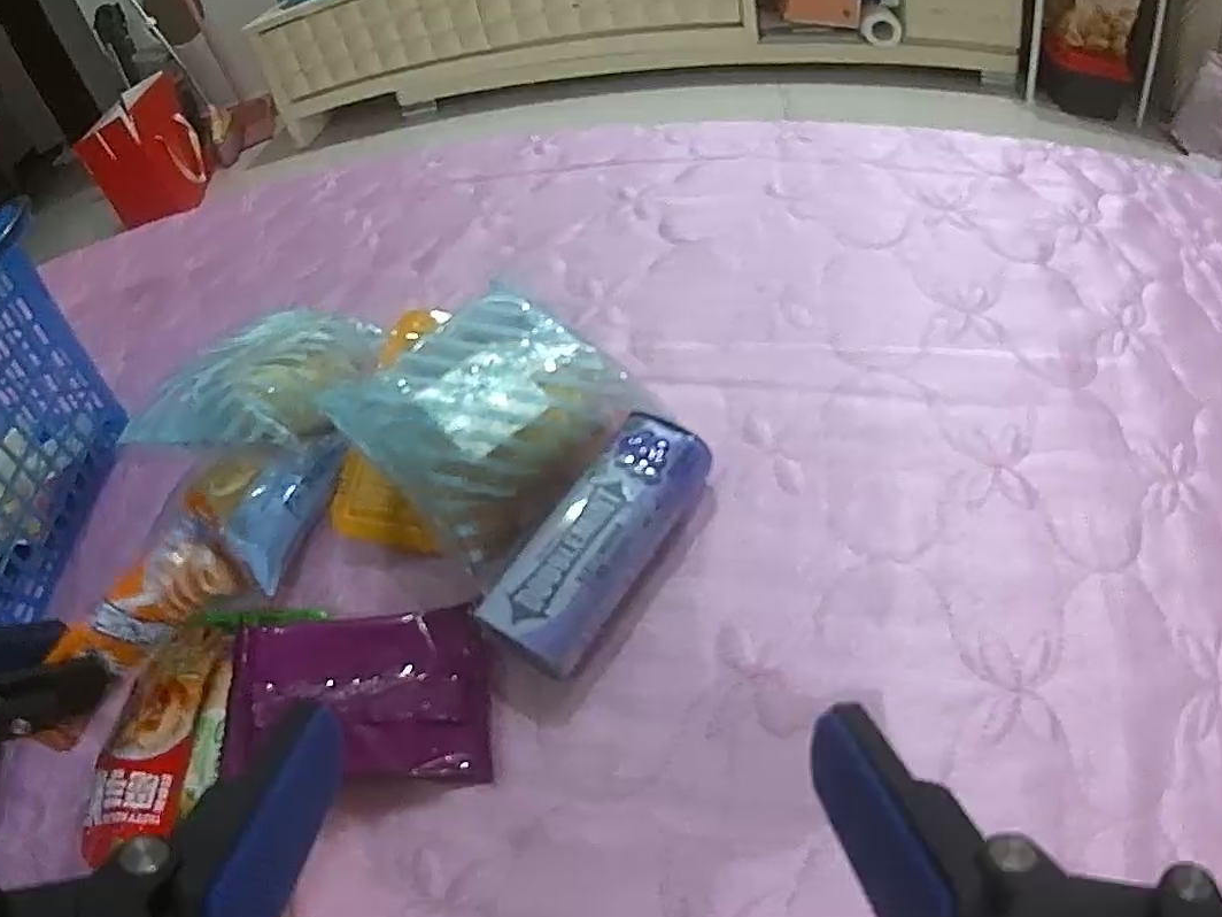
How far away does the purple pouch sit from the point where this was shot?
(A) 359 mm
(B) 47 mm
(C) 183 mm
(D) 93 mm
C
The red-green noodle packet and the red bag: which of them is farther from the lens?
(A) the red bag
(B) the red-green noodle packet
A
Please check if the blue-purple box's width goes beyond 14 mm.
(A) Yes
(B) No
A
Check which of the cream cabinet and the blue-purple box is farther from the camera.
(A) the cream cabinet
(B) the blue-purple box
A
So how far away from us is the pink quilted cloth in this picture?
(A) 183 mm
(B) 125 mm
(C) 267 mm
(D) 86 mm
A
